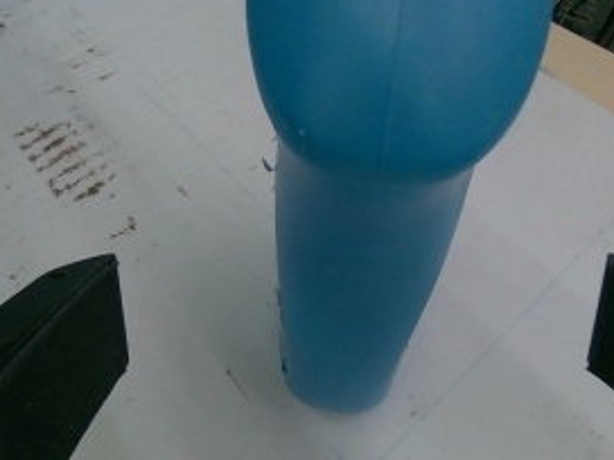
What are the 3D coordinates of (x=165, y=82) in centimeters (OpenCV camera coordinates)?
(-8.8, -9.2, 30.8)

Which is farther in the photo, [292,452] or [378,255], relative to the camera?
[292,452]

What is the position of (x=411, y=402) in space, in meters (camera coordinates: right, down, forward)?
(0.042, 0.068, 0.192)

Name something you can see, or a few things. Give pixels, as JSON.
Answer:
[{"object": "bottle", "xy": [375, 199]}]

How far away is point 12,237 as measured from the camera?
0.786 feet

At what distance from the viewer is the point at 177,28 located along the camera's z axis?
0.342 m

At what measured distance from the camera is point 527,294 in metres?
0.220

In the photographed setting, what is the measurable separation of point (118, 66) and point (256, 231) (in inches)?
6.39

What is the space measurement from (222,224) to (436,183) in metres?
0.177

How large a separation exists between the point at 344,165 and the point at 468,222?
7.26 inches

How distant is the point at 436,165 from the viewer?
7.4cm

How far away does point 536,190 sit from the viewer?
255 mm

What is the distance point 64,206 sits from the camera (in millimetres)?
251

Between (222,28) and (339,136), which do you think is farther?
(222,28)

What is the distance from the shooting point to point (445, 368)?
7.87 inches

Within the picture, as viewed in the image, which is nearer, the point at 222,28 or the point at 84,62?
the point at 84,62

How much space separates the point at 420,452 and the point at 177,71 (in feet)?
0.854

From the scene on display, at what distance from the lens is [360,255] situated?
103mm
